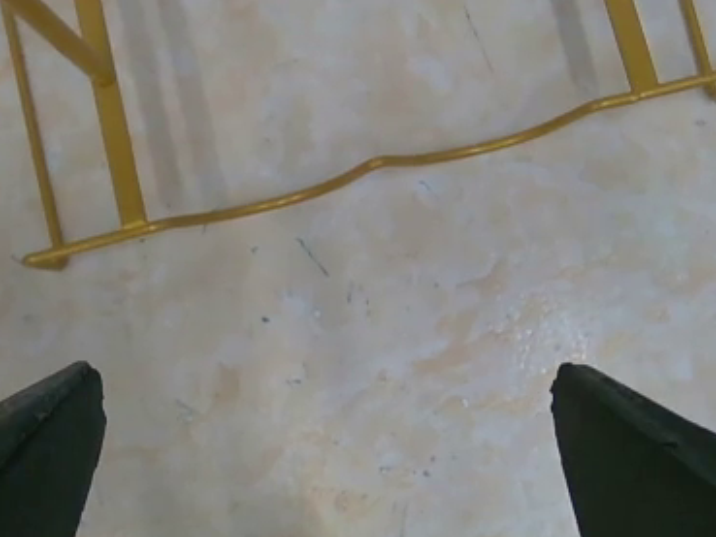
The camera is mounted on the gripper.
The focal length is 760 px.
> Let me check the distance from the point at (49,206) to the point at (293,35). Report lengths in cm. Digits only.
15.2
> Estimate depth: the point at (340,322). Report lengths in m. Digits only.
0.377
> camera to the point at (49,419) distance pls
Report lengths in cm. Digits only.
12.1
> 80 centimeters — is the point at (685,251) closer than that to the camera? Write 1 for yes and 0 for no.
1
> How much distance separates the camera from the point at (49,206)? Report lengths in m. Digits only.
0.386
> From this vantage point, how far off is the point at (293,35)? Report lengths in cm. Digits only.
38.8
